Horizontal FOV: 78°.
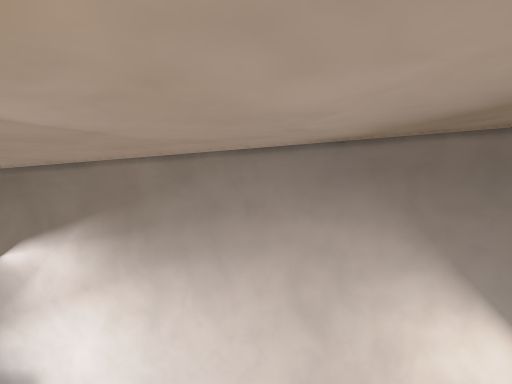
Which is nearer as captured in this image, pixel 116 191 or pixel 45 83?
pixel 45 83

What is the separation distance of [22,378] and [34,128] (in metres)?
1.804

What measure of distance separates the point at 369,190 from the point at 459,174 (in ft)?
1.219

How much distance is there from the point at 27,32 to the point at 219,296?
1425 millimetres

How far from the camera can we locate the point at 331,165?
4.804ft

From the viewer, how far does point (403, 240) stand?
4.615 ft

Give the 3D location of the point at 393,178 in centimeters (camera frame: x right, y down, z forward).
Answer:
(61.3, -6.0, 140.9)

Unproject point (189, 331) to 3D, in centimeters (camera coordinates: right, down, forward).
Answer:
(-34.4, 72.1, 163.6)

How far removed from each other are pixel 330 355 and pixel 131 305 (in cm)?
105.5

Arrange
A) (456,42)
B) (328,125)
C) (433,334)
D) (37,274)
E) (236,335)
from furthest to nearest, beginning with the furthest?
(37,274)
(236,335)
(433,334)
(328,125)
(456,42)

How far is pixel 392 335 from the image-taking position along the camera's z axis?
142.7 cm

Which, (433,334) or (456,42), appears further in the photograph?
(433,334)

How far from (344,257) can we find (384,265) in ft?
0.579

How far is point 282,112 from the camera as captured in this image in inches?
32.51

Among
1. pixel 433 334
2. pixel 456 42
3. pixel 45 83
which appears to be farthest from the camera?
pixel 433 334

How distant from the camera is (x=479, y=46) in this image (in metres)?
0.471

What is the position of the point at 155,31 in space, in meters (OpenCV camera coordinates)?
(-0.120, -0.191, 0.377)

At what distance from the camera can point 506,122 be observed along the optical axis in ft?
3.859

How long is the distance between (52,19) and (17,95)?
0.325 metres

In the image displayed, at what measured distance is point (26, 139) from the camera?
100.9 cm

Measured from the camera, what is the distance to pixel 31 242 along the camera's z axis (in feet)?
6.007

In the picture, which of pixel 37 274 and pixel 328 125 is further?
pixel 37 274

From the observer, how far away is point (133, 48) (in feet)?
1.370
